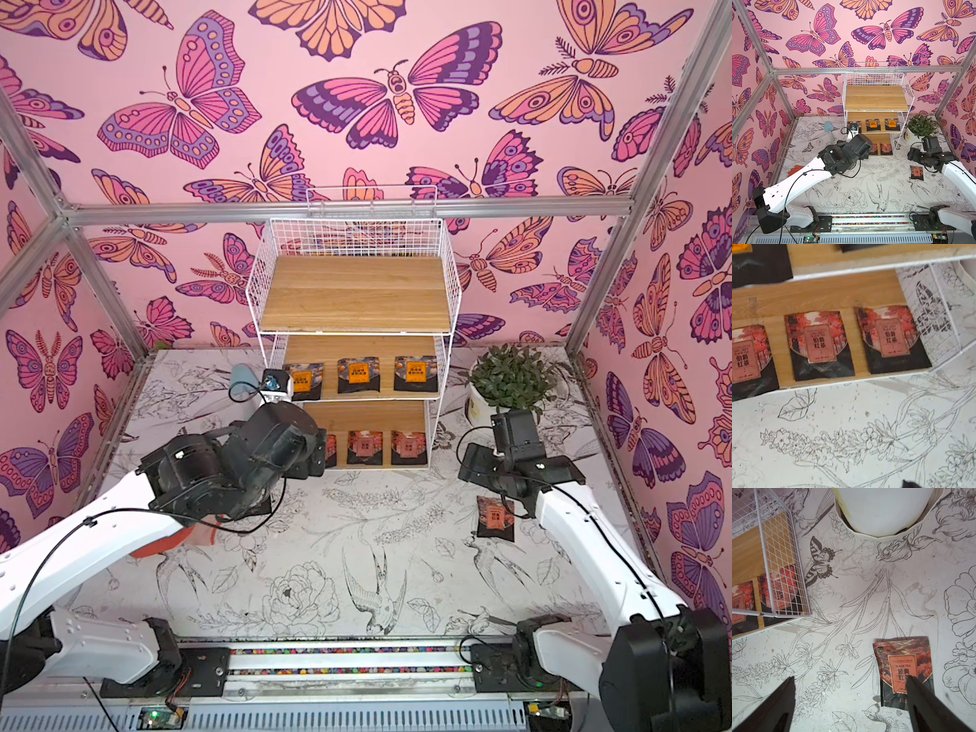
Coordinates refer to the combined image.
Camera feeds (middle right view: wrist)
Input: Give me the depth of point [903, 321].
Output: Maybe 45.2 centimeters.
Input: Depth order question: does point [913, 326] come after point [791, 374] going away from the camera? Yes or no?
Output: Yes.
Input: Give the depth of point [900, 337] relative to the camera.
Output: About 44.3 centimeters.
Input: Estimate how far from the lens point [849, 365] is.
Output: Looks like 41.3 centimeters.
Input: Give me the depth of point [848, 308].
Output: It's roughly 43.9 centimeters from the lens.
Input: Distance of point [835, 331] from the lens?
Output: The depth is 42.1 centimeters.
